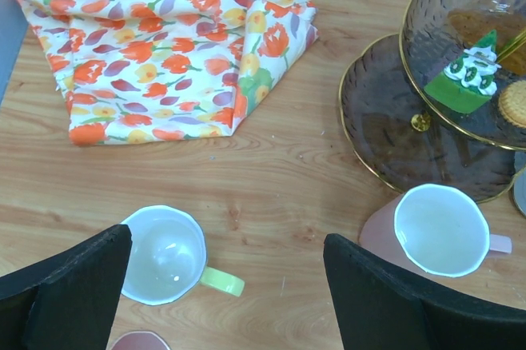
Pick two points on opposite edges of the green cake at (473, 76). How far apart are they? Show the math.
True size ≈ 4.5 cm
Edges: (457, 58), (492, 97)
Apparent size = √((492 - 457)² + (97 - 58)²) = 52 px
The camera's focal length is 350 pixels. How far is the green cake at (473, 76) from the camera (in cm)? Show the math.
Depth = focal length × true size / apparent size = 350 × 4.5 / 52 = 30.3 cm
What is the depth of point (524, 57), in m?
0.326
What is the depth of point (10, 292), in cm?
7.6
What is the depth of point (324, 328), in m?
0.378
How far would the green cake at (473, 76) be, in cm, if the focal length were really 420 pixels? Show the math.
Depth = focal length × true size / apparent size = 420 × 4.5 / 52 = 36.3 cm
